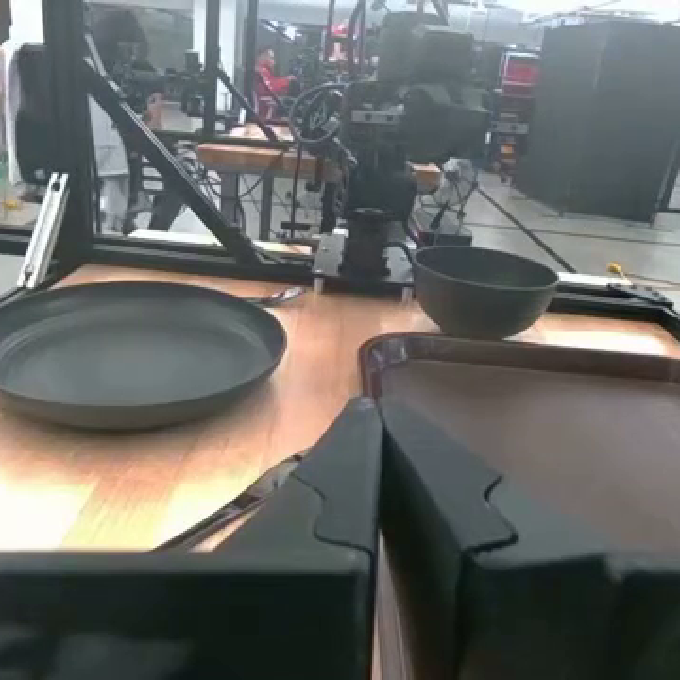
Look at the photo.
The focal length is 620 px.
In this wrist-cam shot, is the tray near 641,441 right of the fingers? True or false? True.
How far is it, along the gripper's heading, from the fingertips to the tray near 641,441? The forward distance from the fingertips along the approach axis to the tray near 641,441 is 0.322m.
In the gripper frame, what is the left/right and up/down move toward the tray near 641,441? The alignment correction needed for the tray near 641,441 in the tool frame is 0.243m right and 0.187m down.
